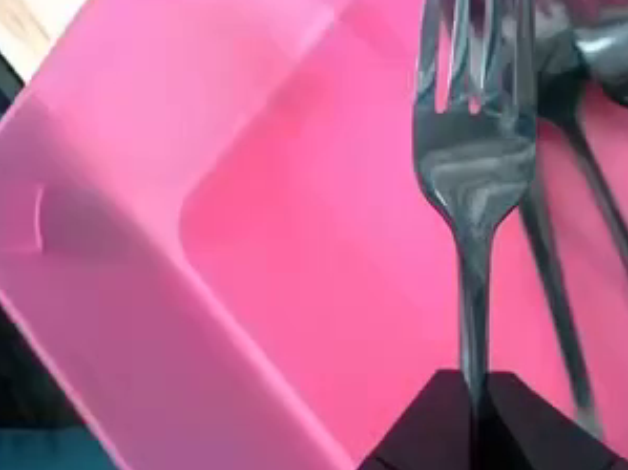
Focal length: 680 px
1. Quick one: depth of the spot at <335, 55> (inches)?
8.3 in
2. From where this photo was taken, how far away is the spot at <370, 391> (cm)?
19.9 cm
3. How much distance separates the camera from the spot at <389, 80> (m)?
0.201 m
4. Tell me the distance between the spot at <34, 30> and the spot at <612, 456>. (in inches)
10.4 in
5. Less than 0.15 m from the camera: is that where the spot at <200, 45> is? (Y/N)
N
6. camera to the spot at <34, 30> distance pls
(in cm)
27.5 cm
